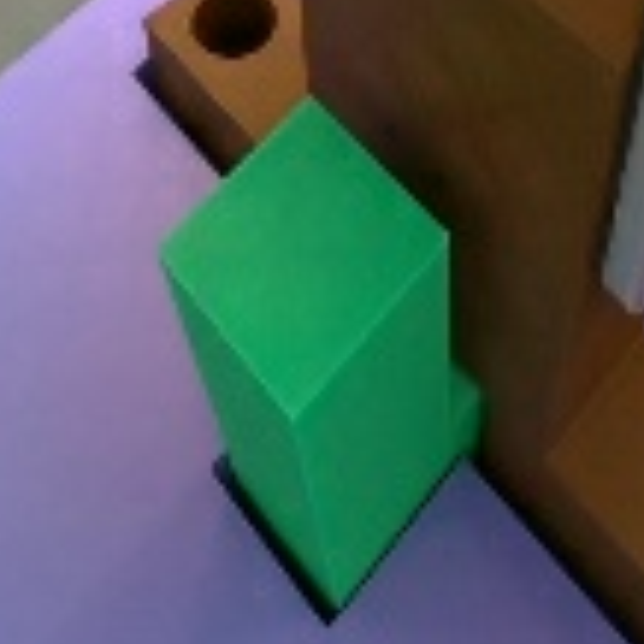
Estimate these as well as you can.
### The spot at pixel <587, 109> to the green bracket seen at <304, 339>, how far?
4.4 cm

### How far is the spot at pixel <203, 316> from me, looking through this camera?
12.9 cm

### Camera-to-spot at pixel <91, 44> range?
22.9 cm

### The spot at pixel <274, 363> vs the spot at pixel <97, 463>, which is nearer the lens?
the spot at pixel <274, 363>

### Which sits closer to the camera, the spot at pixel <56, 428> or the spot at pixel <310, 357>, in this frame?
the spot at pixel <310, 357>

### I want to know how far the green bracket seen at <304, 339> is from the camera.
12.4 cm

